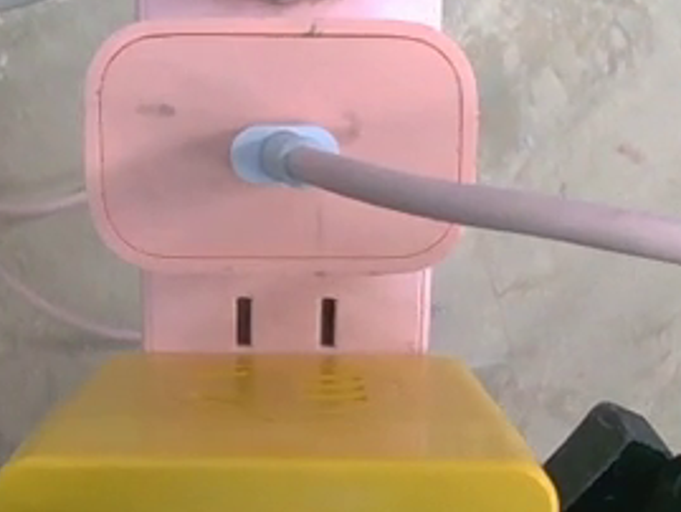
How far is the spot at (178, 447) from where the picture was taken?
The spot at (178, 447) sits about 11.3 centimetres away.
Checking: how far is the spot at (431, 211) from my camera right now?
13.4 centimetres from the camera.
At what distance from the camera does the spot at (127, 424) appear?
It's roughly 12.1 centimetres from the lens.
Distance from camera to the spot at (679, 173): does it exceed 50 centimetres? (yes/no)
No
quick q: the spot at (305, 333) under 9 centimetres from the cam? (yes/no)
No
